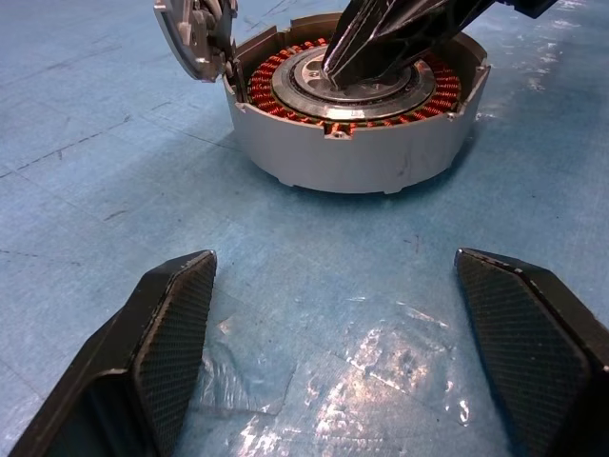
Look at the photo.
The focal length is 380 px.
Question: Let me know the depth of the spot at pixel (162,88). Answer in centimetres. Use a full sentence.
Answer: The camera is separated from the spot at pixel (162,88) by 19.2 cm.

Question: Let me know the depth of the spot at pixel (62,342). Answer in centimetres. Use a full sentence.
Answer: The camera is separated from the spot at pixel (62,342) by 9.6 cm.

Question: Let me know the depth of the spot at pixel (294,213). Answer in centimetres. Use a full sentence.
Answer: The camera is separated from the spot at pixel (294,213) by 12.7 cm.

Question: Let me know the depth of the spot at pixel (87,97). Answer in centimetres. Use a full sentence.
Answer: The camera is separated from the spot at pixel (87,97) by 18.9 cm.

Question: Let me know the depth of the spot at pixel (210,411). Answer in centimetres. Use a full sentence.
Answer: The camera is separated from the spot at pixel (210,411) by 8.3 cm.

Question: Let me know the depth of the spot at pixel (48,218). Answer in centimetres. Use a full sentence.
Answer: The camera is separated from the spot at pixel (48,218) by 12.9 cm.

